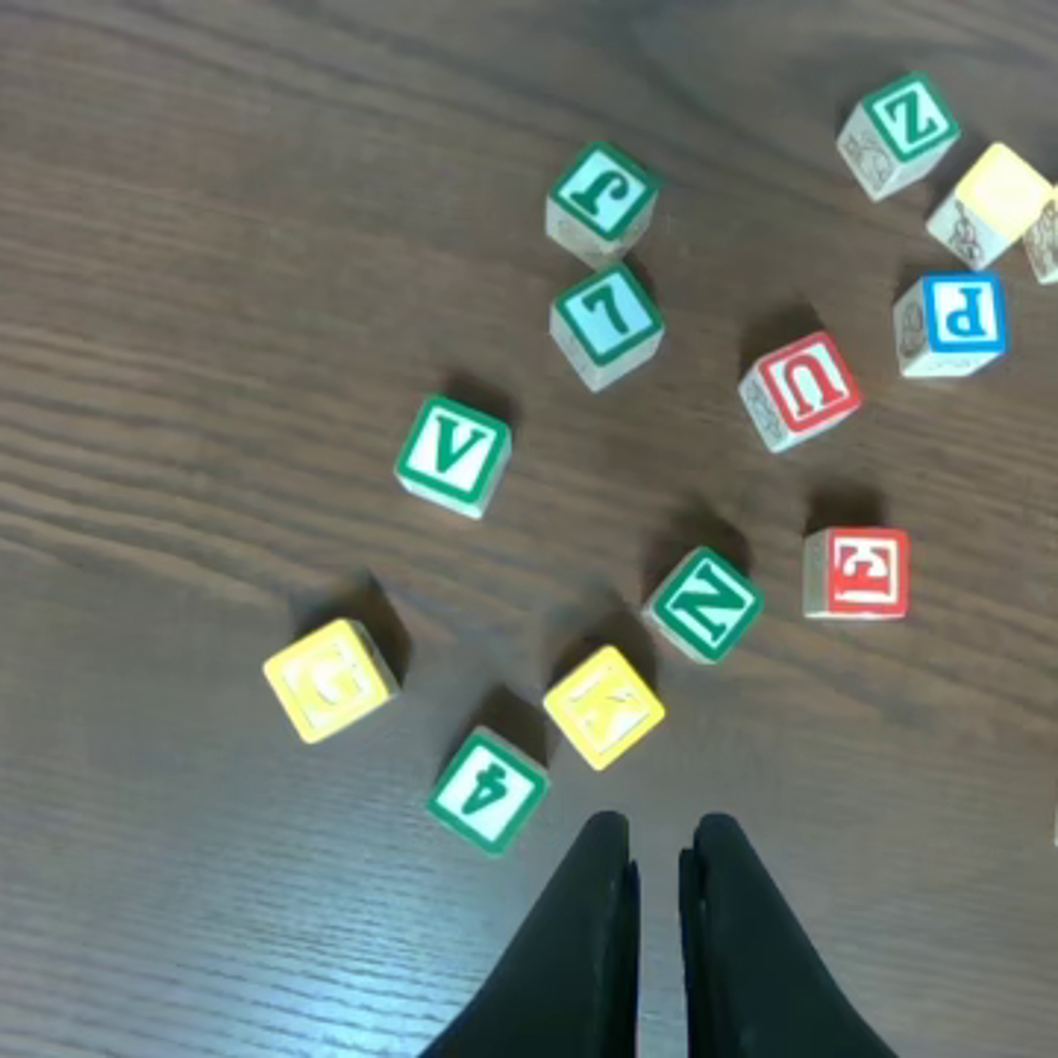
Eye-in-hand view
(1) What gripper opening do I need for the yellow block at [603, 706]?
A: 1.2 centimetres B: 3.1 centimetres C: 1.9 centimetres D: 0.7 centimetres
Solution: B
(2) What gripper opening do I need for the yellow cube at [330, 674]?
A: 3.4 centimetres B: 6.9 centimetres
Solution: A
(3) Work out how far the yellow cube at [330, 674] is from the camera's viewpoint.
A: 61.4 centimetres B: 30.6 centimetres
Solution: B
